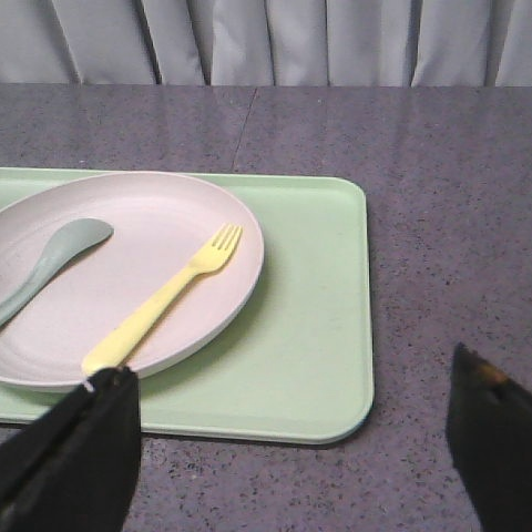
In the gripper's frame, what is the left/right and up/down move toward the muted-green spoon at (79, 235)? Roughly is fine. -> 16 cm to the left and 7 cm down
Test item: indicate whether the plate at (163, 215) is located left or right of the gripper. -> left
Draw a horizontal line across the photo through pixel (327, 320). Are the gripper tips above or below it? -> below
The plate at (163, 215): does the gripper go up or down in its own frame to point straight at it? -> down
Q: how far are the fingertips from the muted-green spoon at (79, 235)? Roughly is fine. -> 35 cm
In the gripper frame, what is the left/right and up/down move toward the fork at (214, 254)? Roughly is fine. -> 5 cm to the left and 8 cm down
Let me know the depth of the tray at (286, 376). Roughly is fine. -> 34 cm
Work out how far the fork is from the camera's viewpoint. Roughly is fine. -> 42 cm
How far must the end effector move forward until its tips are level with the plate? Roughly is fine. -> 35 cm
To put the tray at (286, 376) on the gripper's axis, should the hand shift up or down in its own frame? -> down
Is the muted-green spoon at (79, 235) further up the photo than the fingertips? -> yes
